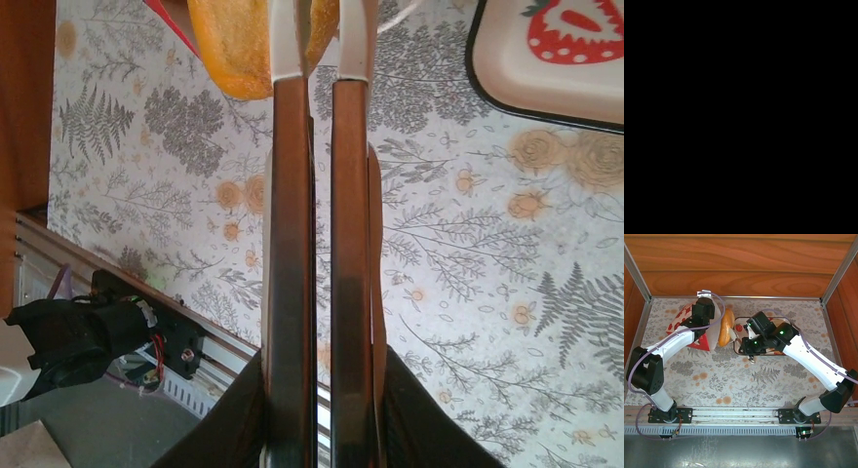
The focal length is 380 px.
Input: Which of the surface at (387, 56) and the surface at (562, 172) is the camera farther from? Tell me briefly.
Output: The surface at (387, 56) is more distant.
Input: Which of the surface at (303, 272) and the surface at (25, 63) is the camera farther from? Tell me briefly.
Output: The surface at (25, 63) is more distant.
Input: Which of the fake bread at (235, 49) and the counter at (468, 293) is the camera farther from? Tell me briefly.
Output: The counter is more distant.
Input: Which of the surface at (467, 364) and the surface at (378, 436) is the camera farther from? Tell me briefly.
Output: The surface at (467, 364) is more distant.
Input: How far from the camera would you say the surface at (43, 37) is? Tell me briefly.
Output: 549 mm from the camera.
